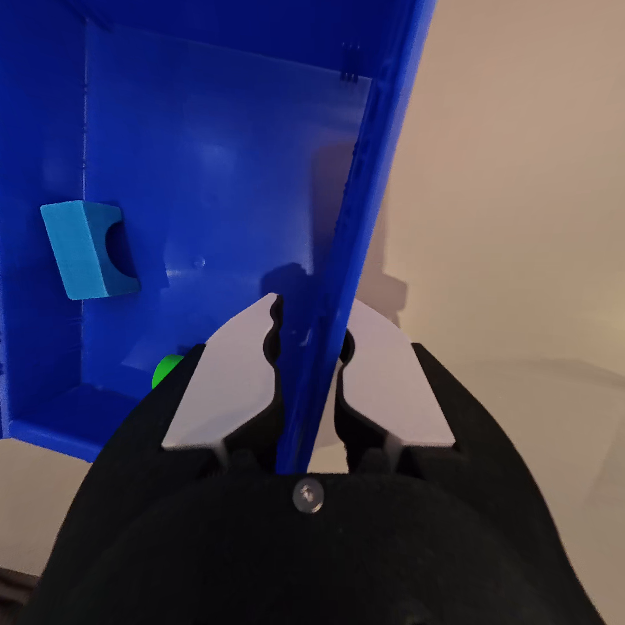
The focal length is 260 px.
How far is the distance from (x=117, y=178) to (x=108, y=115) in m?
0.039

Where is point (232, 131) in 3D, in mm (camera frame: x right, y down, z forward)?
(-52, -116, 169)

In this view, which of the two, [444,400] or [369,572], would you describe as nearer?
[369,572]

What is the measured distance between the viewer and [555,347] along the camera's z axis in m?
0.179

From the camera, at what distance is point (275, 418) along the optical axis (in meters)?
0.073

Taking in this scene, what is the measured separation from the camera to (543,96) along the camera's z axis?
0.149 m

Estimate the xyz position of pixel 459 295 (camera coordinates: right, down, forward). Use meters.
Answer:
(0.100, -0.012, 0.179)

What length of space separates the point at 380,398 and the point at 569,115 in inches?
7.97

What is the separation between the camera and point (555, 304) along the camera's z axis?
6.82 inches

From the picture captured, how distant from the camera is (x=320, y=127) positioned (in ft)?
0.532

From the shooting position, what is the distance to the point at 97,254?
0.552 ft

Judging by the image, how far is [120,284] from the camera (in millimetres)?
185

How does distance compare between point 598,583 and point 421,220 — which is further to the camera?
point 598,583

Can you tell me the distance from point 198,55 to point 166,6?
0.073 ft

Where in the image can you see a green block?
(165, 368)

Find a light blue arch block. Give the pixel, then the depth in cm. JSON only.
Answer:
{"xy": [88, 250], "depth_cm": 16.7}

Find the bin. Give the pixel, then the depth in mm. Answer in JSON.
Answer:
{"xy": [219, 152], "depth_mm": 172}

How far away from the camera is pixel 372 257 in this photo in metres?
0.180

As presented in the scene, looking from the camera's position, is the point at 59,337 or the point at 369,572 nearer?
the point at 369,572

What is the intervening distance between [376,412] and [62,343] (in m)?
0.251
